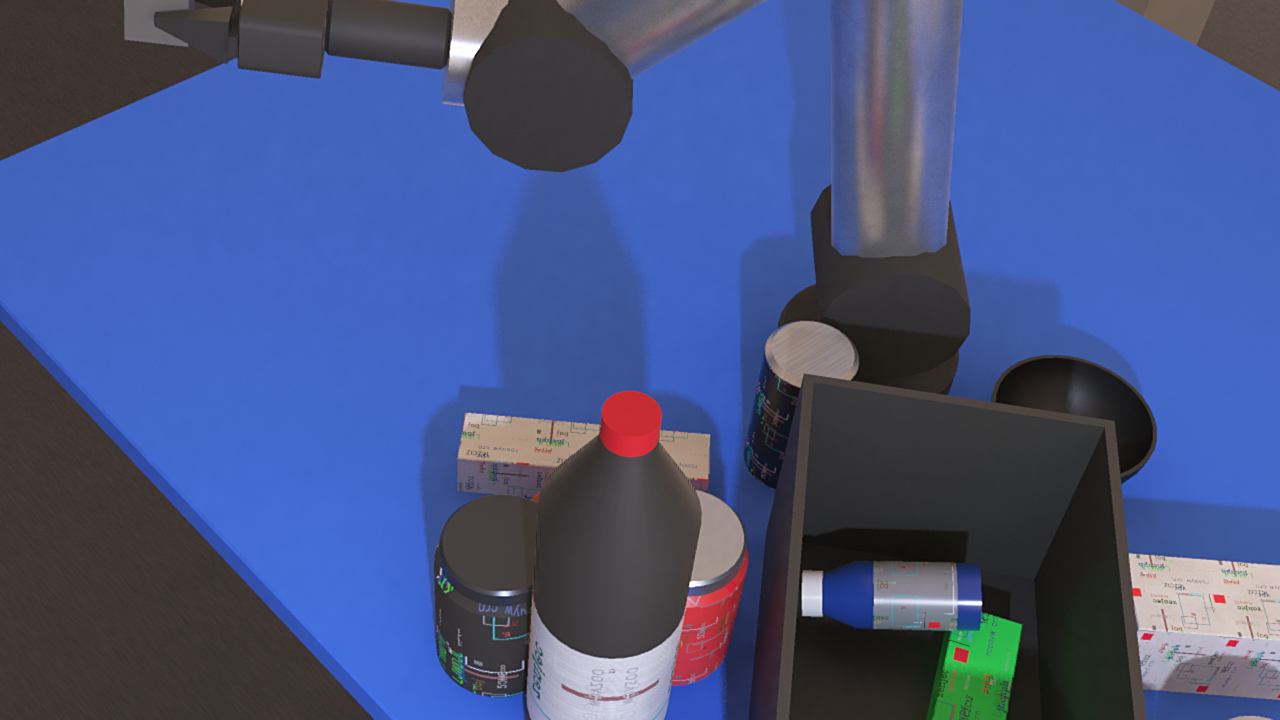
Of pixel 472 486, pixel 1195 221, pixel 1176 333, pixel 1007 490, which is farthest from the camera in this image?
pixel 1195 221

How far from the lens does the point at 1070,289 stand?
1.32m

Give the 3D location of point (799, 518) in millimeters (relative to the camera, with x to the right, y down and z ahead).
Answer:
(94, 93, 910)

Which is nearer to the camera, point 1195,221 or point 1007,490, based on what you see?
point 1007,490

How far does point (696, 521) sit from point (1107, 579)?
0.905 ft

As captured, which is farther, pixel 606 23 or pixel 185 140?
pixel 185 140

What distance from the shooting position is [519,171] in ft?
4.47

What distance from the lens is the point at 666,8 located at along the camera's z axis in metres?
0.96

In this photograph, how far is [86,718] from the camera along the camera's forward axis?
1932 millimetres

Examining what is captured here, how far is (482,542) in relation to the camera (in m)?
0.94

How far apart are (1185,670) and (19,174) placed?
1.00 m

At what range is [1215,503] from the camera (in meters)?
1.17

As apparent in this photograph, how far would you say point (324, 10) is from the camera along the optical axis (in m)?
0.98

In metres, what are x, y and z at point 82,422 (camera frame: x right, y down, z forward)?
(-0.814, 0.091, 2.253)

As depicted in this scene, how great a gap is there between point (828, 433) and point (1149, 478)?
1.027 feet

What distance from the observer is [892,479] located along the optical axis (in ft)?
3.43

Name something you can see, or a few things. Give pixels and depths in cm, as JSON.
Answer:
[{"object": "bottle", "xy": [897, 595], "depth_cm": 99.8}]

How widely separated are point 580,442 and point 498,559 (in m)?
0.19
